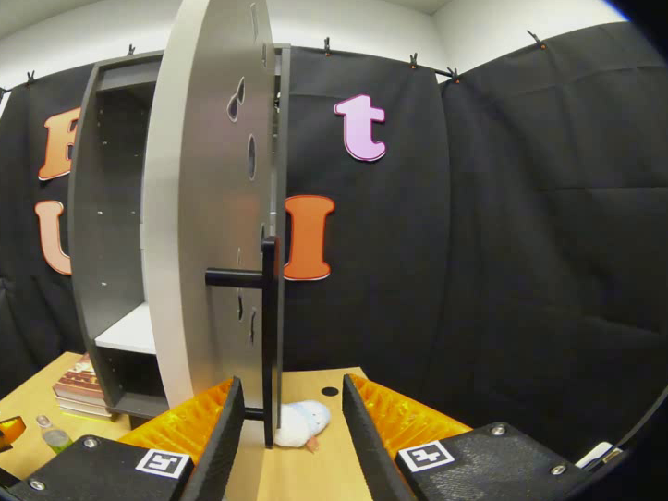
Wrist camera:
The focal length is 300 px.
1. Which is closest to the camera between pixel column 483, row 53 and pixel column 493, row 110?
pixel column 493, row 110
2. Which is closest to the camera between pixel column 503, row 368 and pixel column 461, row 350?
pixel column 503, row 368
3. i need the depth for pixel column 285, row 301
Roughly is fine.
about 97 cm
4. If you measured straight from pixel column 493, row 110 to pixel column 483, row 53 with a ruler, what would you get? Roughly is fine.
about 65 cm
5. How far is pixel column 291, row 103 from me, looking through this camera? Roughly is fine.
about 90 cm
